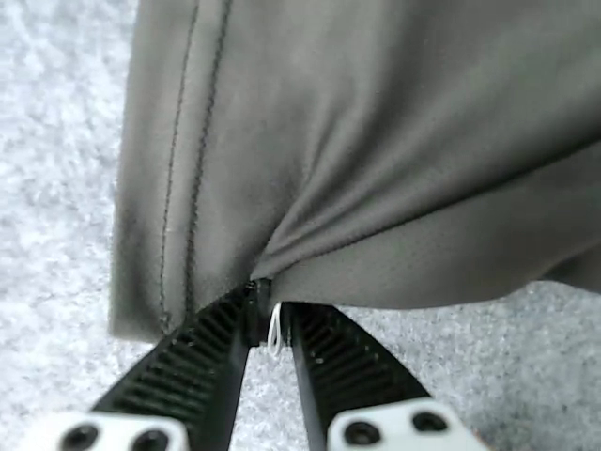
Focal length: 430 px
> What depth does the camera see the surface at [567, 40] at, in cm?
Approximately 9.2 centimetres.
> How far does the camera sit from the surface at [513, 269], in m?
0.110 metres.
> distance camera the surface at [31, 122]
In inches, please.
4.2 inches.
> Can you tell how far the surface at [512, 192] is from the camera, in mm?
It's 104 millimetres away.
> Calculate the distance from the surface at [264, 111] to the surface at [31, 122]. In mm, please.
59 millimetres
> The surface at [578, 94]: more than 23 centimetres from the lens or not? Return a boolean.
False
